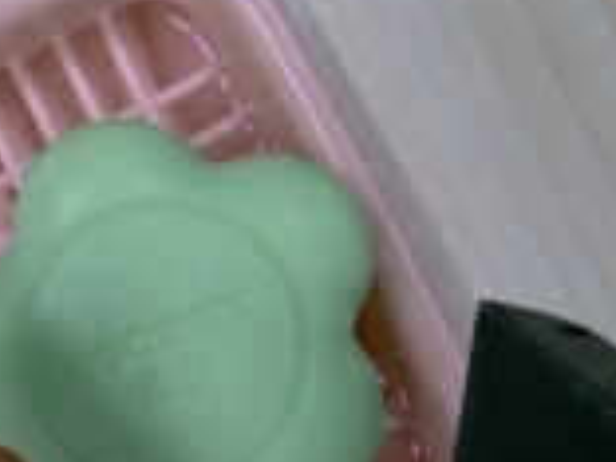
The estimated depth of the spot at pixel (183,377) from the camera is 11.2 centimetres.
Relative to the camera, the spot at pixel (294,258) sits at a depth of 11.6 centimetres.
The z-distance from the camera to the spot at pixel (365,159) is 14.2 centimetres.
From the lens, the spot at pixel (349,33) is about 17.7 centimetres away.
